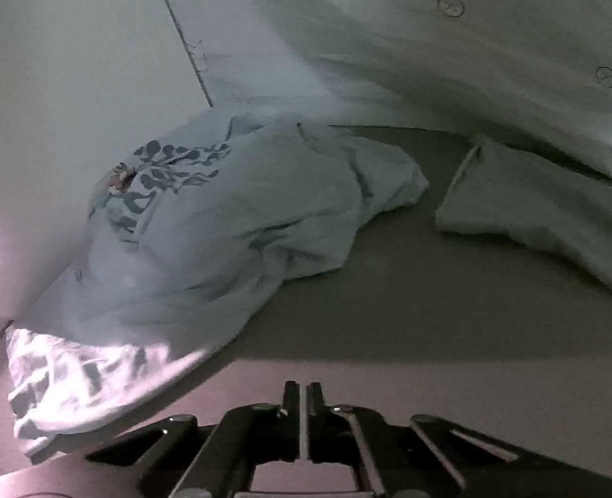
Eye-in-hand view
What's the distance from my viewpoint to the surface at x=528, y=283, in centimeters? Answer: 25.4 centimeters.
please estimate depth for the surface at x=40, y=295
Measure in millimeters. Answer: 310 millimeters.
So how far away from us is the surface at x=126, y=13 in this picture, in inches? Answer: 13.9 inches.
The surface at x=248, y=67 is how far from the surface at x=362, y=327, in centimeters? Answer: 40.4 centimeters.
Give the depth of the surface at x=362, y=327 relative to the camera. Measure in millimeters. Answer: 247 millimeters.
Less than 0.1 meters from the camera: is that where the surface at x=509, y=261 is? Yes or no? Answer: No.
